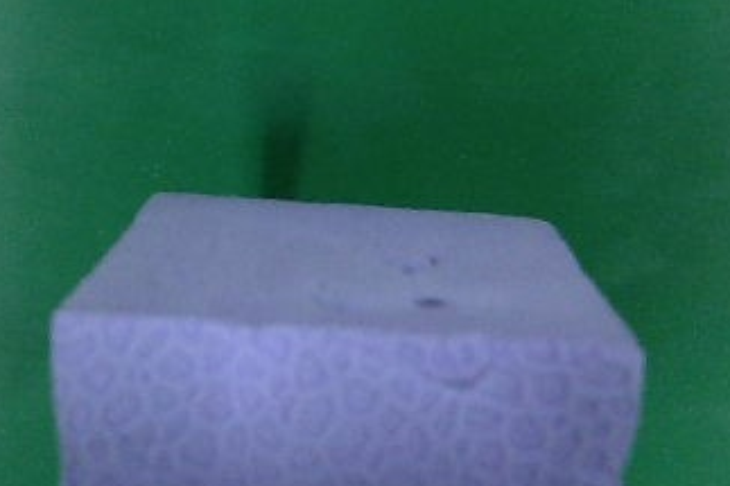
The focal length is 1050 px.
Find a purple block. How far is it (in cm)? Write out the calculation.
Pixel: (346, 421)
Opposite edges: (59, 420), (636, 420)
Span in the image = 636 - 59 = 577 px
True span: about 6.0 cm
Depth = focal length * true span / span in the image = 1050 * 6.0 / 577 = 10.9 cm
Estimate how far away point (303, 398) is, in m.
0.11
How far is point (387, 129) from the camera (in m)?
0.20
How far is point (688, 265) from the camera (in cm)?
20.7
